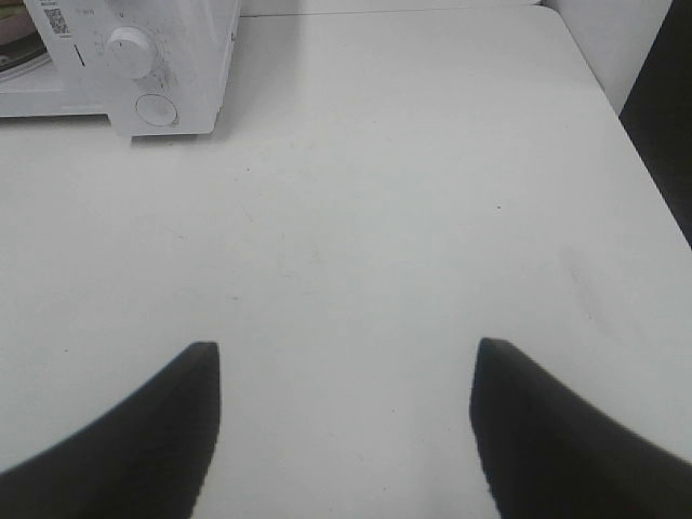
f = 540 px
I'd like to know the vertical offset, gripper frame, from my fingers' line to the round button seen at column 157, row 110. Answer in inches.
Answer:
0.2 inches up
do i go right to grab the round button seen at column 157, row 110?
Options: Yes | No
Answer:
No
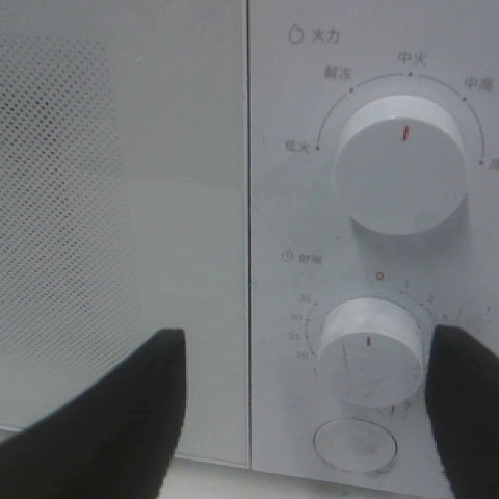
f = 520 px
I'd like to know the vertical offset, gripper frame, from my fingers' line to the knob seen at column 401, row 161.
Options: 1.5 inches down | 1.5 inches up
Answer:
1.5 inches up
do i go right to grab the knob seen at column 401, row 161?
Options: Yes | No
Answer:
Yes
